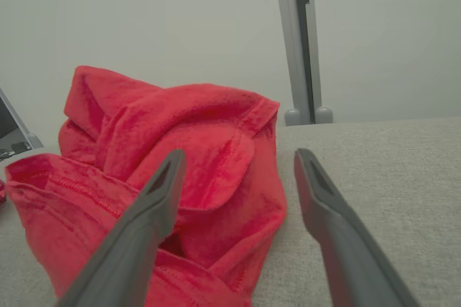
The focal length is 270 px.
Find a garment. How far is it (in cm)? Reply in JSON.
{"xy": [136, 120], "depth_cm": 15.7}
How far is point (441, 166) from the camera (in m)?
0.215
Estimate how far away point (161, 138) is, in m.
0.158
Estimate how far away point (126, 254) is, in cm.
6.3
